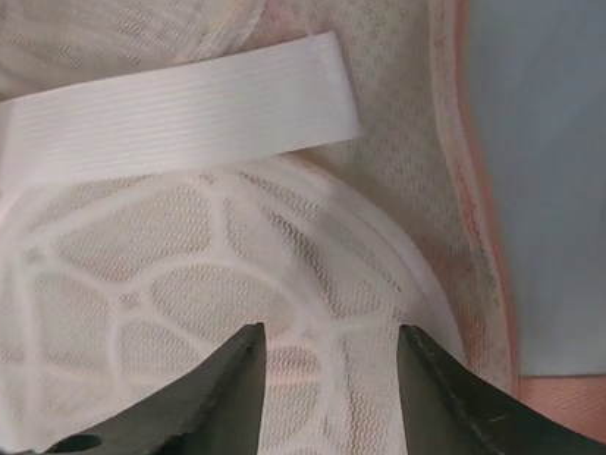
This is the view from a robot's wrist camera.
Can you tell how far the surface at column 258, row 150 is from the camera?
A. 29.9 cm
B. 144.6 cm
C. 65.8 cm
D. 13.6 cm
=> D
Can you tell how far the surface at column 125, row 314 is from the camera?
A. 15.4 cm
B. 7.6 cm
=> A
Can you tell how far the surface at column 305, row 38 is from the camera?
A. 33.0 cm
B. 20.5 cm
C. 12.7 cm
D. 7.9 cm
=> C
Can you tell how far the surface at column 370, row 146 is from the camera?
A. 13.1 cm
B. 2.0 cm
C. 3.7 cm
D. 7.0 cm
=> A
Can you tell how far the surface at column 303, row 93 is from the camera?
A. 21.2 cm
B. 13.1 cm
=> B
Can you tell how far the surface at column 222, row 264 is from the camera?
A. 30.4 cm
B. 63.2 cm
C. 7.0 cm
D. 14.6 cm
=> D
